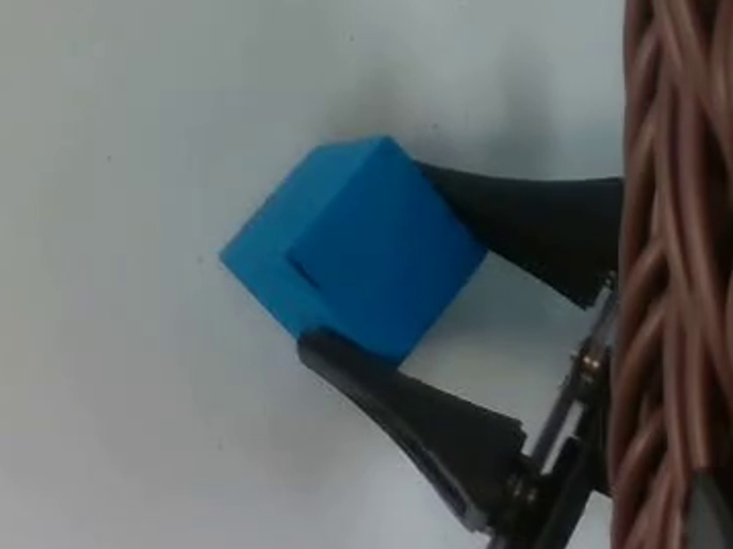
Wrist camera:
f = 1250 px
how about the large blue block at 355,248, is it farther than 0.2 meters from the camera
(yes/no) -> yes
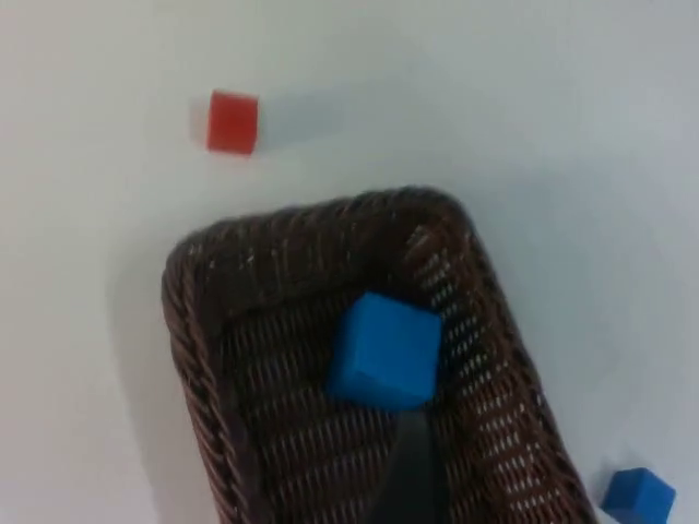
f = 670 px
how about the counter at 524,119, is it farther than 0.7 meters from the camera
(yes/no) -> no
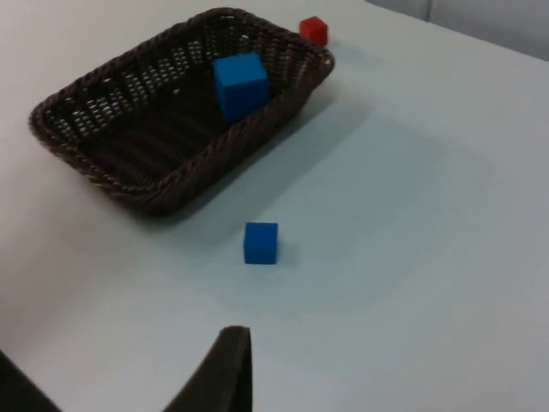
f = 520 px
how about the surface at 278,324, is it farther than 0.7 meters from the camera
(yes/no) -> no
